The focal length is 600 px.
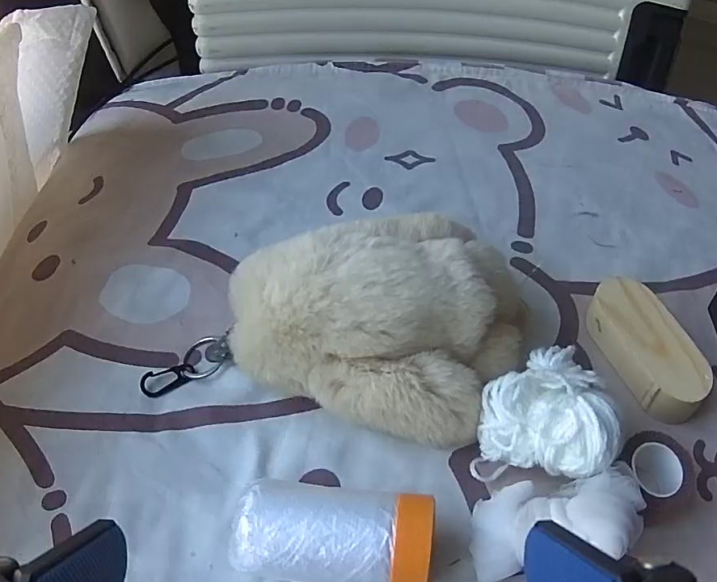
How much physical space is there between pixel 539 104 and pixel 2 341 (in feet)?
1.571

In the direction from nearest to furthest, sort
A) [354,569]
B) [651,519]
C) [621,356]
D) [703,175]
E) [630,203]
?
1. [354,569]
2. [651,519]
3. [621,356]
4. [630,203]
5. [703,175]

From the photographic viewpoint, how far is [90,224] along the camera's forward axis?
42.5 cm

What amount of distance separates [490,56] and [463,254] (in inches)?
13.67

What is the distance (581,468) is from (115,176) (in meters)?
0.407

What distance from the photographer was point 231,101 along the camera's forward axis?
520 millimetres

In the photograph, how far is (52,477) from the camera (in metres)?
0.288

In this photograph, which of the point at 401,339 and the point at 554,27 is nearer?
the point at 401,339

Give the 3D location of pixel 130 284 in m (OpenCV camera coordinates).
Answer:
(-0.148, -0.007, 0.377)

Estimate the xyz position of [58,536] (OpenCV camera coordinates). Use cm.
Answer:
(-15.5, 12.2, 26.4)

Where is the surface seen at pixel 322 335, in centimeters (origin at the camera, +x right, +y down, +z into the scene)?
(-1.6, 2.0, 27.3)

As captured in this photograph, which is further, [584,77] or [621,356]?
[584,77]

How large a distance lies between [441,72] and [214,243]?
0.285m

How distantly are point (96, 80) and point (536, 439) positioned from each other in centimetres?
53.2

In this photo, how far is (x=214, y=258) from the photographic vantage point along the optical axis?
38.8 centimetres

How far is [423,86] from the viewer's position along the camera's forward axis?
20.72 inches

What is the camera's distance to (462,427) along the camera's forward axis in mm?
275

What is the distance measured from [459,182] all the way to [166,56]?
0.368 metres

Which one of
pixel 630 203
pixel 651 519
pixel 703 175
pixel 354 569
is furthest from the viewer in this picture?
pixel 703 175

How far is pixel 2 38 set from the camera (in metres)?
0.355

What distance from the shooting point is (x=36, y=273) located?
39.6 centimetres

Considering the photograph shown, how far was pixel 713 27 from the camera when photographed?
1236mm
